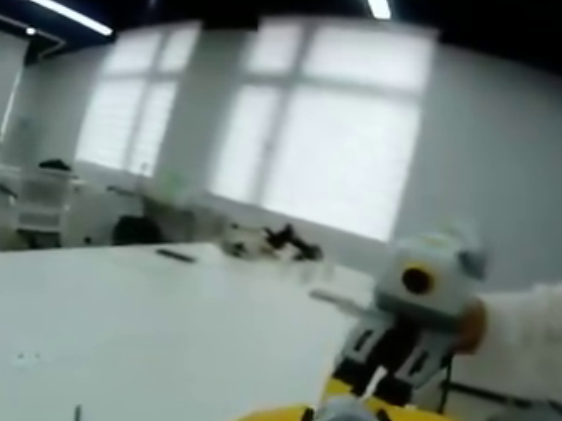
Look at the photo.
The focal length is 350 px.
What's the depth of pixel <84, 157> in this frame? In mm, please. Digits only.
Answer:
3732
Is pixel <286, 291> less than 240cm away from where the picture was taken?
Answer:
Yes.
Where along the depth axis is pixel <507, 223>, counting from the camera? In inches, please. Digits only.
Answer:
81.5
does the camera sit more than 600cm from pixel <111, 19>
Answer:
No.
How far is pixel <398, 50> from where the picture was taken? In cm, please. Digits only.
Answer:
243.9
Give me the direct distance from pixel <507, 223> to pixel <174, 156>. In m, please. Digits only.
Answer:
2.820
